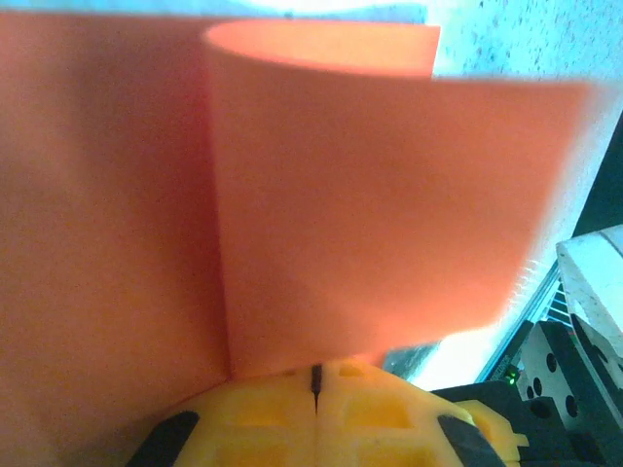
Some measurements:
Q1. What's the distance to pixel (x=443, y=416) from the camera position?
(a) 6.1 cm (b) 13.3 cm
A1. (a)

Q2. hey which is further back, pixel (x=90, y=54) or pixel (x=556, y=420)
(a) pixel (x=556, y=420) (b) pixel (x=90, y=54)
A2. (a)

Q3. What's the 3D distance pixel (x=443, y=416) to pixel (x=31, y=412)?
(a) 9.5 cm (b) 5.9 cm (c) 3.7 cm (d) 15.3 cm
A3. (b)

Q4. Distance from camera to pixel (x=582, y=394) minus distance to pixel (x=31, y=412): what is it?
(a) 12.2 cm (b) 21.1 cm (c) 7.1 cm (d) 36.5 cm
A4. (c)

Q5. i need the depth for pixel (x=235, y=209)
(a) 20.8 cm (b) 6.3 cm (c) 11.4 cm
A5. (b)

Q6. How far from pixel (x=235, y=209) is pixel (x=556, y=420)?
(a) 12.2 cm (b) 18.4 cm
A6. (a)

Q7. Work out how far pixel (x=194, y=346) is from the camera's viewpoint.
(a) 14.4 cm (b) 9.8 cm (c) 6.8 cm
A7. (c)

